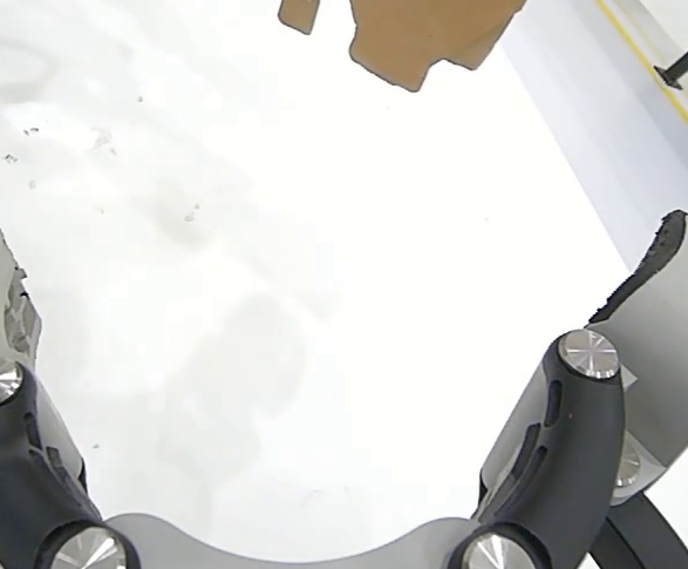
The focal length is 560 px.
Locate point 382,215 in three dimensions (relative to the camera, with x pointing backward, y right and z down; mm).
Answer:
(-357, 15, -38)

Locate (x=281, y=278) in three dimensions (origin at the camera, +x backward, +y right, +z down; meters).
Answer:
(-0.299, -0.040, 0.001)

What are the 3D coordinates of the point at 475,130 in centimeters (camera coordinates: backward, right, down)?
(-45.3, 9.7, -11.8)

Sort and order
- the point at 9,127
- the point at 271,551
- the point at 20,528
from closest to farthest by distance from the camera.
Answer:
the point at 20,528, the point at 271,551, the point at 9,127

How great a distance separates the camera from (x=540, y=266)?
1.336 feet

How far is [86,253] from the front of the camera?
25.4cm

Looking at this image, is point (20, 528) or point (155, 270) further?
point (155, 270)

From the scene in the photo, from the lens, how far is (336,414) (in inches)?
10.99

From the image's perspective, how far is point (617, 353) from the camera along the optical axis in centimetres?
9.2

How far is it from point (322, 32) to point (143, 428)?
12.67 inches

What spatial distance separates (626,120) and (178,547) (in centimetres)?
257.8

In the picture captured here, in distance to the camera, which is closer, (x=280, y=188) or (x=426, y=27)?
(x=426, y=27)

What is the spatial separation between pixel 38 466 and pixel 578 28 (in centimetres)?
295.6

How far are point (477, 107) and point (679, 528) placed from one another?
0.324 meters

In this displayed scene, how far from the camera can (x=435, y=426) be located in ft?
0.995

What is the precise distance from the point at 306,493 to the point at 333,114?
239 millimetres

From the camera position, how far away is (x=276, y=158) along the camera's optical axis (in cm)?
33.6

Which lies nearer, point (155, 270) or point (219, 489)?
point (219, 489)

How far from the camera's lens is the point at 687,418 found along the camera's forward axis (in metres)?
0.086

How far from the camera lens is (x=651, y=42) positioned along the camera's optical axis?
2916 mm

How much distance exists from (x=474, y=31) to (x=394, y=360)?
0.172m

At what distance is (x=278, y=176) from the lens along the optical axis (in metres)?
0.331

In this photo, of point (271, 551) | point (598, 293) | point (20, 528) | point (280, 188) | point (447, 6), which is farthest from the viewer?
point (598, 293)
